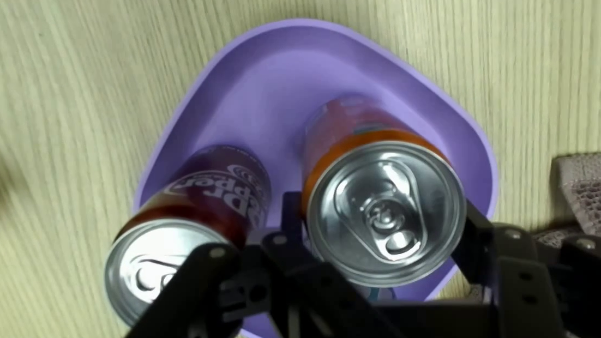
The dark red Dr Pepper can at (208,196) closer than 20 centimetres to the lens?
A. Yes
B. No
A

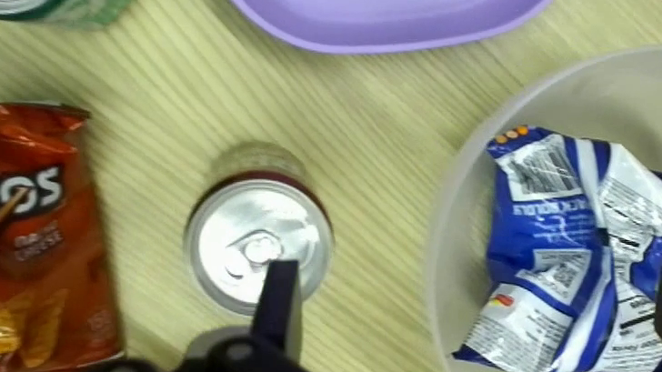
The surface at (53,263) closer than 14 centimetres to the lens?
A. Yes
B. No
B

